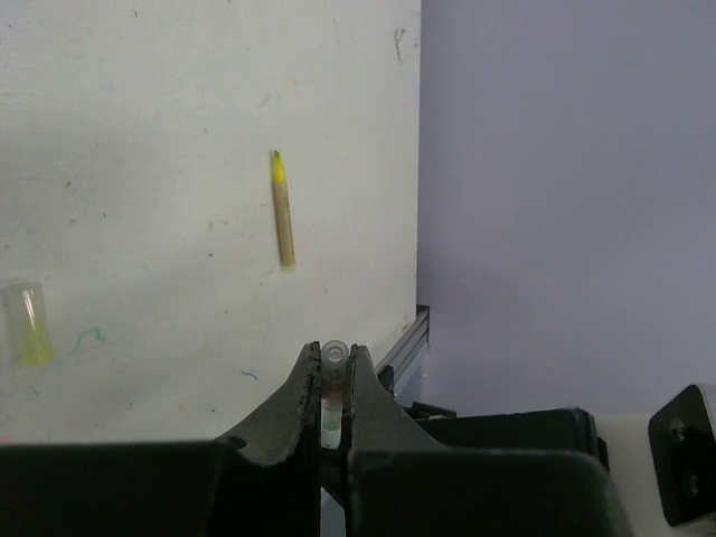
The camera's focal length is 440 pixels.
The camera is separated from point 685,309 by 65.5 cm.
The estimated distance from point 685,309 to point 450,346 is 38.2 cm.
Between point 433,119 and point 359,496, the one more in the foreground is point 359,496.
The range from the camera to point 534,321 is 75.7 cm.
By my estimate, point 495,430 is 19.0 cm from the camera.
The straight-line distance between point 495,430 and point 359,496 is 17.6 cm.
Point 608,260 has a depth from the camera of 67.8 cm.
The distance of point 608,260 from point 433,119 is about 35.8 cm.
